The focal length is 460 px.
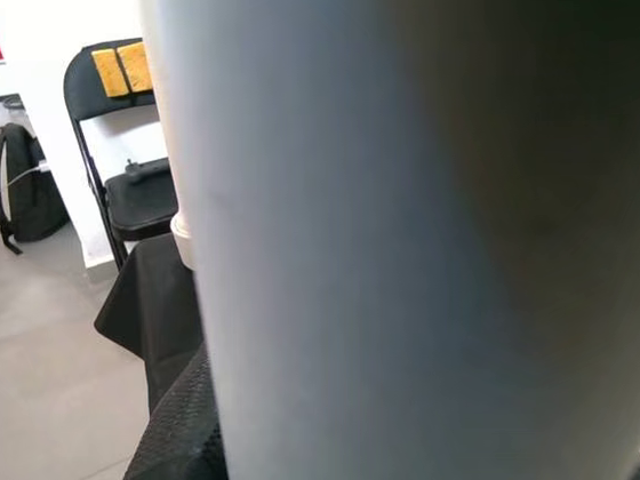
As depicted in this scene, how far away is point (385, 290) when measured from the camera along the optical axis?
5.4 cm

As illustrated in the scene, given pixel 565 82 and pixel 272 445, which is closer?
pixel 565 82

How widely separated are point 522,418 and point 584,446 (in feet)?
0.037

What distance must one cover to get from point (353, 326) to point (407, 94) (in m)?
0.028

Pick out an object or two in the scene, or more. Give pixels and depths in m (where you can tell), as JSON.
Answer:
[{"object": "dark backpack", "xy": [25, 191]}, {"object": "black folding chair", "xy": [143, 201]}, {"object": "leg", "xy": [408, 242], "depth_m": 0.051}]

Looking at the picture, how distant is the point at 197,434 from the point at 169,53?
0.053m

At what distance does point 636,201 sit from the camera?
4.9 cm

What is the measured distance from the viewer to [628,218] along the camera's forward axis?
0.163ft

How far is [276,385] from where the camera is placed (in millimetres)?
62

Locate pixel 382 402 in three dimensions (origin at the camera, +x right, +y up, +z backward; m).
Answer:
(0.008, -0.021, -0.059)

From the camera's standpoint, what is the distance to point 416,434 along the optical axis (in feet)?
0.198

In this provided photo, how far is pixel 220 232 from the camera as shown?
0.057 metres

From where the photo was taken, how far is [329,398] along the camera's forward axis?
61mm

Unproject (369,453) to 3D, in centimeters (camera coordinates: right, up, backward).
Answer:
(0.7, -2.9, -6.3)

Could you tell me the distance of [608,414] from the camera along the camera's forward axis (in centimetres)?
6.1
